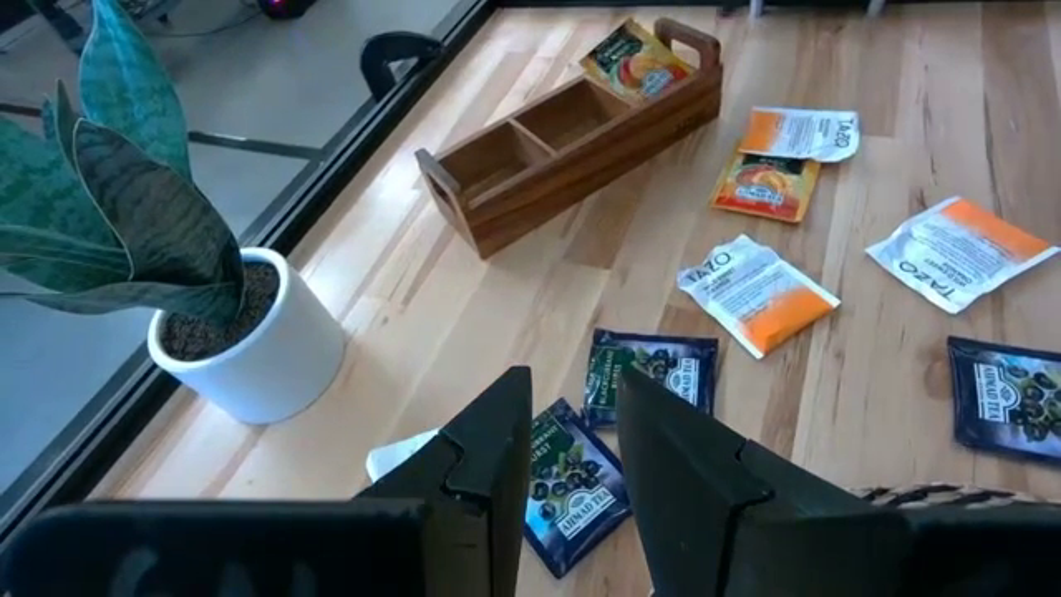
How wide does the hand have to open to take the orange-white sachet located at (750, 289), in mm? Around 78 mm
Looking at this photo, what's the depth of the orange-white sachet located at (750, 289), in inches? Around 13.5 in
